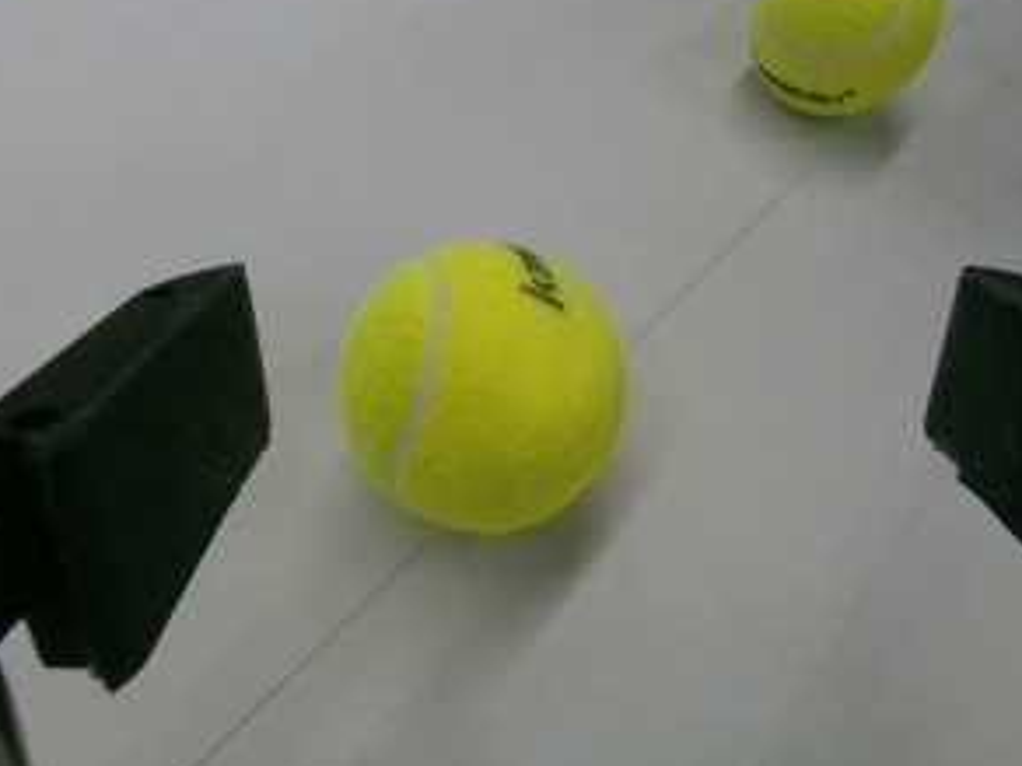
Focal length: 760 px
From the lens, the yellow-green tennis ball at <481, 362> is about 14.6 cm away.
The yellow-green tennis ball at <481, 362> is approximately 6.0 cm in width.
